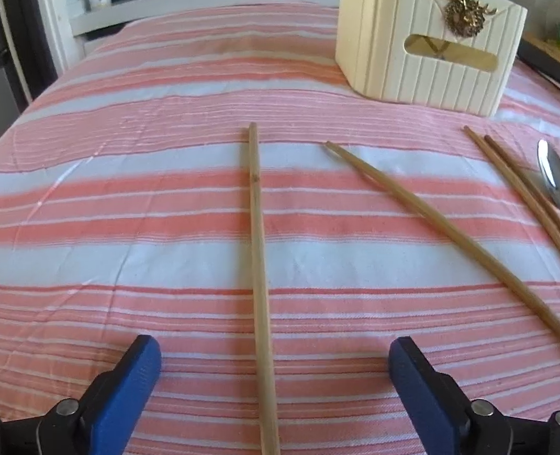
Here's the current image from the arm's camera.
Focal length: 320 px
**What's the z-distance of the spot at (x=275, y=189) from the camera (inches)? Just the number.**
6.8

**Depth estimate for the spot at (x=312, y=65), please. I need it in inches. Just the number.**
11.9

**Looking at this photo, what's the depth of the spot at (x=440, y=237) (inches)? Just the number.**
6.0

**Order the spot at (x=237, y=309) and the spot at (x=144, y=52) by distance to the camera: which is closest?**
spot at (x=237, y=309)

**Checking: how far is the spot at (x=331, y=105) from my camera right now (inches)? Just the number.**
9.5

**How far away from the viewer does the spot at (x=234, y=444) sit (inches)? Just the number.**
3.5

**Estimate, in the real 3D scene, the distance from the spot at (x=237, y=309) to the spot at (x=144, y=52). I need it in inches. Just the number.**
15.5

